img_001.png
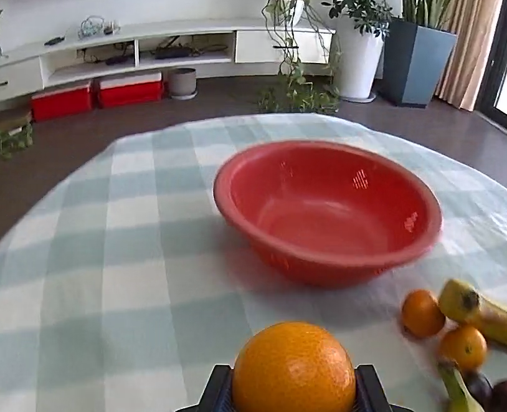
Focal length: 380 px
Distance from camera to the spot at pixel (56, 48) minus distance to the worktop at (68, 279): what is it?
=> 1.295m
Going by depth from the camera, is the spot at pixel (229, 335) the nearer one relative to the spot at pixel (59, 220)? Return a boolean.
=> true
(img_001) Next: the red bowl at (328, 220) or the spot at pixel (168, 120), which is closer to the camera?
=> the red bowl at (328, 220)
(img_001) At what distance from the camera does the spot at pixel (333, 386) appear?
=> 0.097m
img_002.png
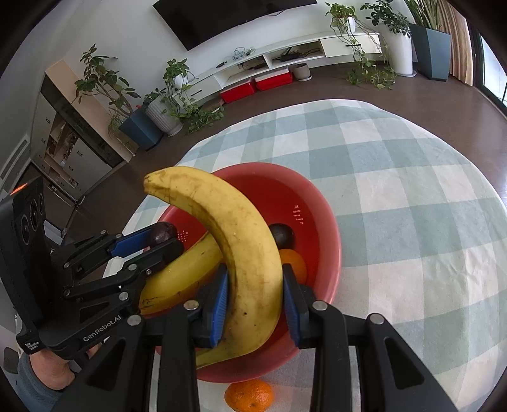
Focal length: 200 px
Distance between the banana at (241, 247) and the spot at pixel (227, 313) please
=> 0.040m
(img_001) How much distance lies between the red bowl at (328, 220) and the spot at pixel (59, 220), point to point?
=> 0.284m
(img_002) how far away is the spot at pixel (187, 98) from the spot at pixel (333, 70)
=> 1.447m
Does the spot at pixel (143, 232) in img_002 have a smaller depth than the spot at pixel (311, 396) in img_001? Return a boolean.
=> false
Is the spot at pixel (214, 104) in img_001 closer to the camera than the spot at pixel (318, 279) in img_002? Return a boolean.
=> false
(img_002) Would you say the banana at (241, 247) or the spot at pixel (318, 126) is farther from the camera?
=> the spot at pixel (318, 126)
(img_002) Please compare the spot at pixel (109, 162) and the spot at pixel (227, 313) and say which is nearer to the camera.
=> the spot at pixel (227, 313)
